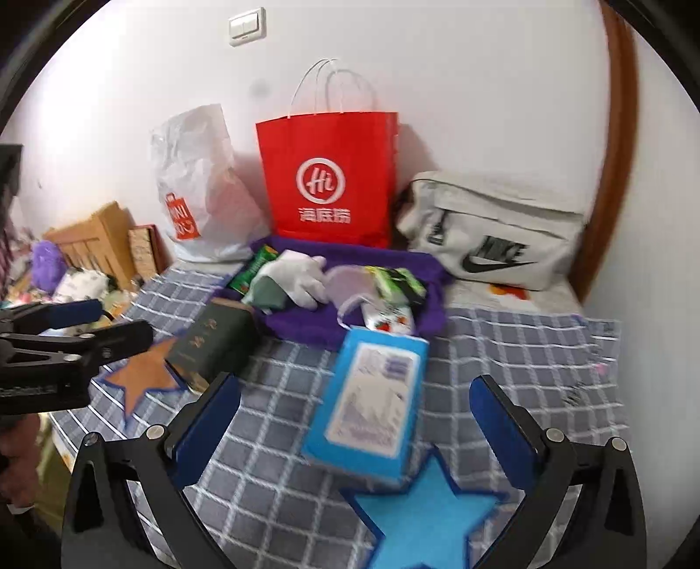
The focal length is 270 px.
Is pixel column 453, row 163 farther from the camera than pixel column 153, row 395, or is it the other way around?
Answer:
Pixel column 453, row 163 lies farther out.
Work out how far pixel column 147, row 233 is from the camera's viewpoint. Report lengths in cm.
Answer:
Roughly 69.5 centimeters from the viewpoint.
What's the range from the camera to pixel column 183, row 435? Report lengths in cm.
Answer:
Approximately 6.3 centimeters.
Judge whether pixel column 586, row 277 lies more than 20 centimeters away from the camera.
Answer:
yes
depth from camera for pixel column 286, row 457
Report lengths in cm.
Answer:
That's 24.4 centimeters.
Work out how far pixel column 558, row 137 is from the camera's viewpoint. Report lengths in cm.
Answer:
About 36.1 centimeters.
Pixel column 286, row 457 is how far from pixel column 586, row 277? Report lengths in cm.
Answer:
I'd say 72.6 centimeters.
